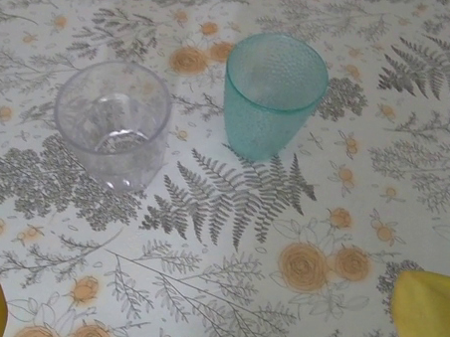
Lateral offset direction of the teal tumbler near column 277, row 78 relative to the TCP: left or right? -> right
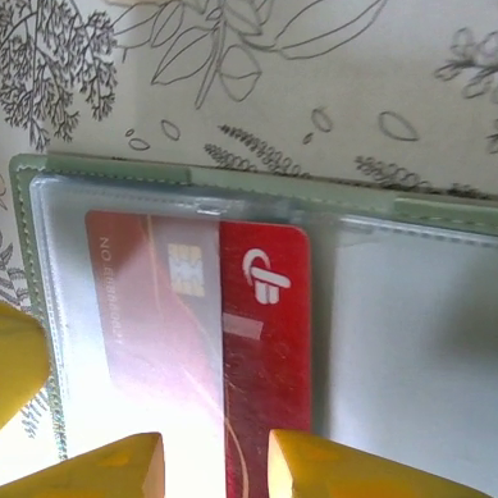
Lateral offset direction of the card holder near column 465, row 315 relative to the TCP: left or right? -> right
